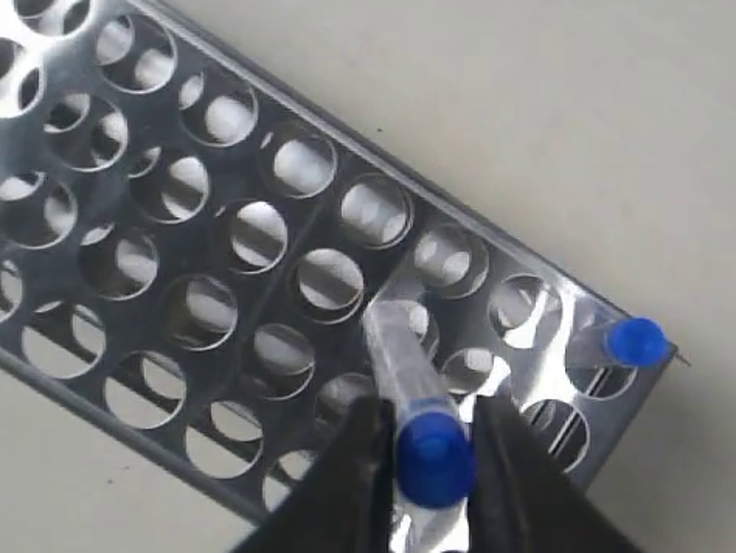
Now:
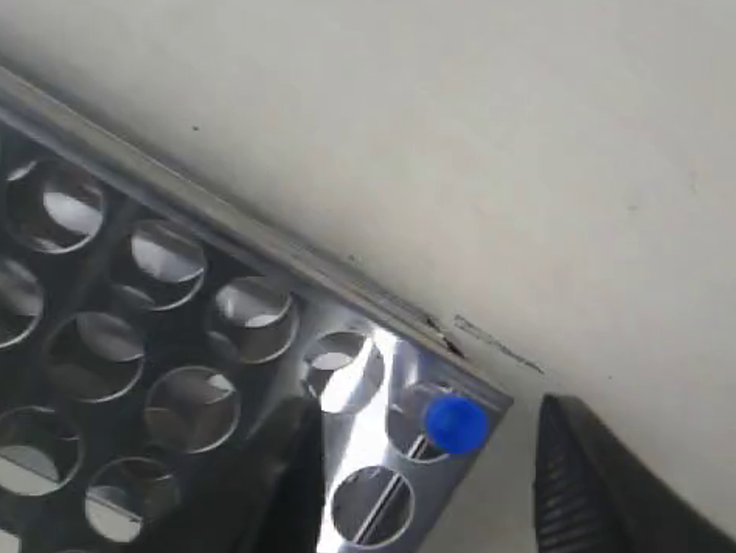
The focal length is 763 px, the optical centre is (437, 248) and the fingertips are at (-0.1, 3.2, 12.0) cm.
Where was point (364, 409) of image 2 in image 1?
[546, 347]
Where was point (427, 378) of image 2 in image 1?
[603, 321]
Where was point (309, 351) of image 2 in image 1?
[497, 293]
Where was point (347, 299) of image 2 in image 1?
[531, 248]
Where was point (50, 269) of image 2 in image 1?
[293, 211]
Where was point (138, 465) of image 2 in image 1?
[357, 381]
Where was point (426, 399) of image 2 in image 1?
[605, 330]
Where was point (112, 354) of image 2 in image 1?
[341, 284]
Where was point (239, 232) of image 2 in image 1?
[442, 187]
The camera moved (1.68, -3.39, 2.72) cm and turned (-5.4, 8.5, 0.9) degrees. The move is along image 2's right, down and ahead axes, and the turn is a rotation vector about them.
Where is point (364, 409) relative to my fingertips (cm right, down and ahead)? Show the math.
Match in image 1: (546, 347)
Lens distortion: small
Without the rotation = (546, 347) rotated by (5.4, -8.5, -0.9) degrees = (433, 273)
Parallax in y = 273 − 409 = -136 px
Pixels from centre = 273 − 248 = 25 px
Depth = (focal length × move down − pixels from centre × move ahead) ÷ parallax = (763 × (-3.39) − 25 × 2.72) ÷ (-136) = (-2586.57 − 68) ÷ (-136) = -2654.57 ÷ (-136) = 19.5 cm
Right of the camera = (x − centre x) × depth ÷ focal length = (364 − 437) × 19.5 ÷ 763 = -1.9 cm
Down from the camera = (y − centre y) × depth ÷ focal length = (409 − 248) × 19.5 ÷ 763 = 4.1 cm
Offset = (right, down, depth) − fingertips = (-1.9, 4.1, 19.5) − (-0.1, 3.2, 12.0) = (-1.8, 0.9, 7.5) cm
Would closing now pinch that exact spot? no
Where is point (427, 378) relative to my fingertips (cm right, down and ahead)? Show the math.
Match in image 1: (603, 321)
Lens distortion: small
Without the rotation = (603, 321) rotated by (5.4, -8.5, -0.9) degrees = (487, 246)
Parallax in y = 246 − 378 = -132 px
Pixels from centre = 246 − 248 = -2 px
Depth = (focal length × move down − pixels from centre × move ahead) ÷ parallax = (763 × (-3.39) − (-2) × 2.72) ÷ (-132) = (-2586.57 − (-5.44)) ÷ (-132) = -2581.13 ÷ (-132) = 19.6 cm
Right of the camera = (x − centre x) × depth ÷ focal length = (427 − 437) × 19.6 ÷ 763 = -0.3 cm
Down from the camera = (y − centre y) × depth ÷ focal length = (378 − 248) × 19.6 ÷ 763 = 3.3 cm
Offset = (right, down, depth) − fingertips = (-0.3, 3.3, 19.6) − (-0.1, 3.2, 12.0) = (-0.2, 0.1, 7.6) cm
Would closing now pinch that exact spot? no
